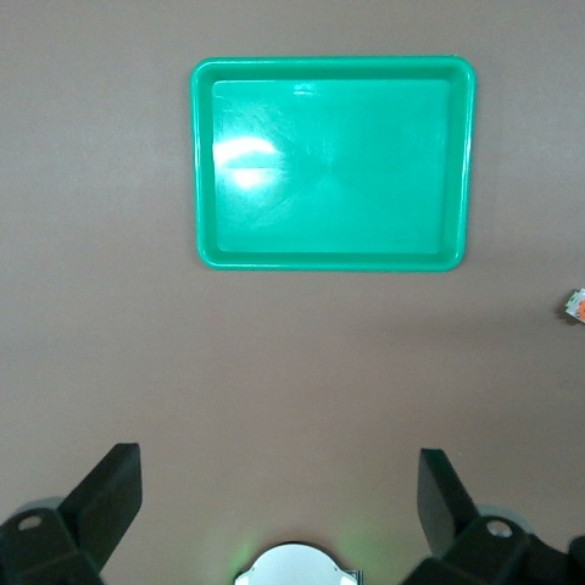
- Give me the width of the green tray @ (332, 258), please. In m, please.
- 0.340m
